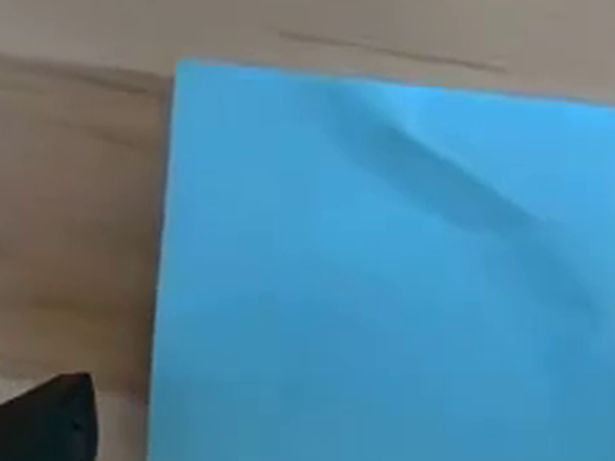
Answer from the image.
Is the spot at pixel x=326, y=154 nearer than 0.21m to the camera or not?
yes
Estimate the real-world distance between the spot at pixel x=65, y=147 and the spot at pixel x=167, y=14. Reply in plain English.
Measured point to point, the spot at pixel x=65, y=147 and the spot at pixel x=167, y=14 are 0.021m apart.
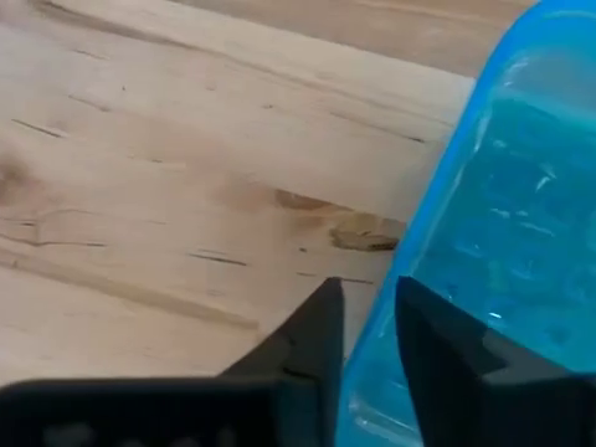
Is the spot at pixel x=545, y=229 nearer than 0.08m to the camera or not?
no
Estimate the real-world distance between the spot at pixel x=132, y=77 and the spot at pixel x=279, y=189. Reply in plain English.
Measured point to point, the spot at pixel x=132, y=77 and the spot at pixel x=279, y=189 are 0.054m apart.
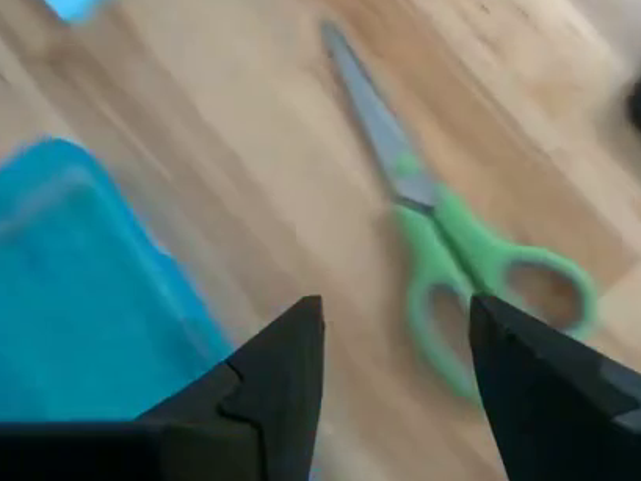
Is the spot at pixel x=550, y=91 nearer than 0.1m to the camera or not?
no
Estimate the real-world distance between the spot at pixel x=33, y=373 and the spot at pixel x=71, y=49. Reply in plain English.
Measured point to point, the spot at pixel x=33, y=373 and the spot at pixel x=71, y=49 are 0.151m apart.
